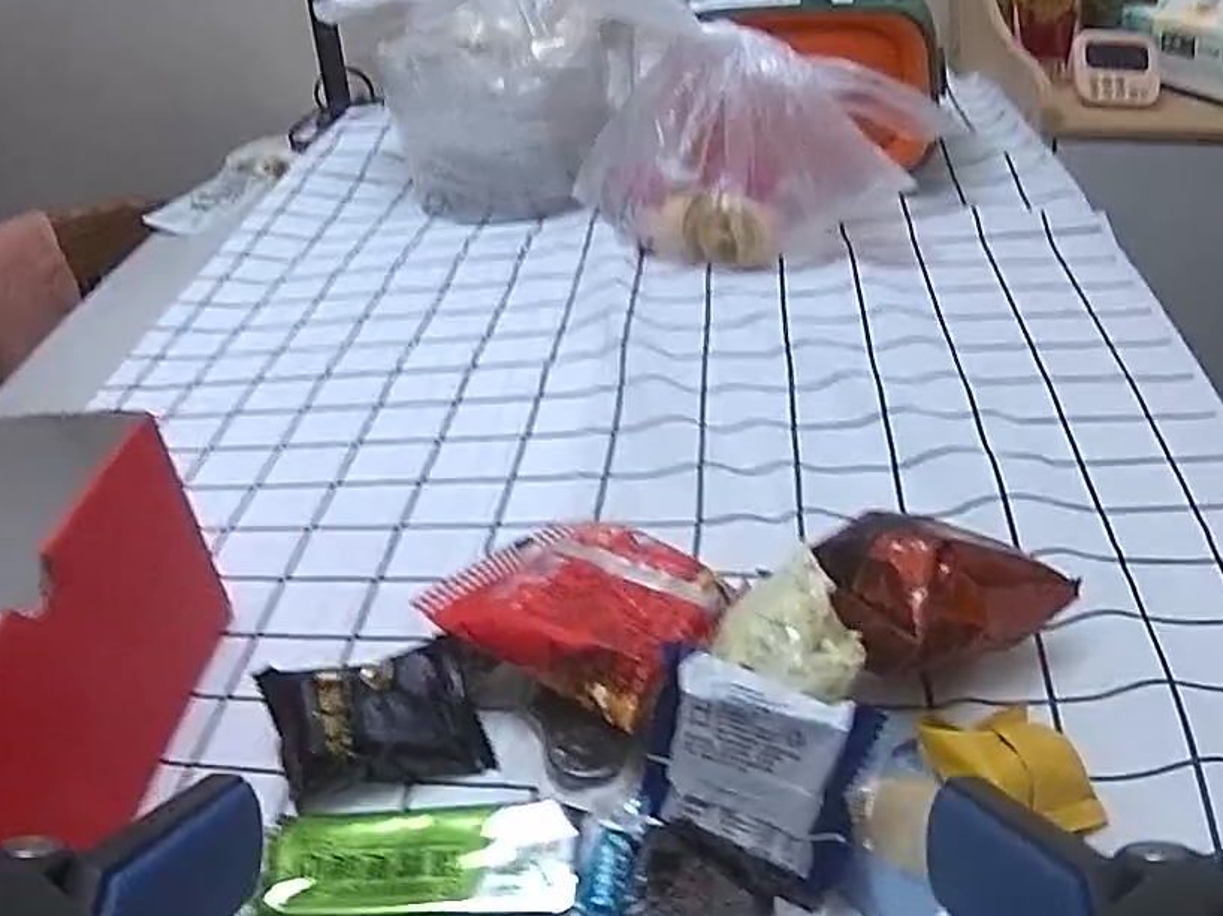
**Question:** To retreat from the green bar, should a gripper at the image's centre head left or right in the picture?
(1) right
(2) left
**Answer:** (1) right

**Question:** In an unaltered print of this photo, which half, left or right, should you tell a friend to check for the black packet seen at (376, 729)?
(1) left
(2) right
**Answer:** (1) left

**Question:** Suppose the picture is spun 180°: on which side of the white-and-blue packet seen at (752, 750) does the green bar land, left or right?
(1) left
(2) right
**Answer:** (2) right

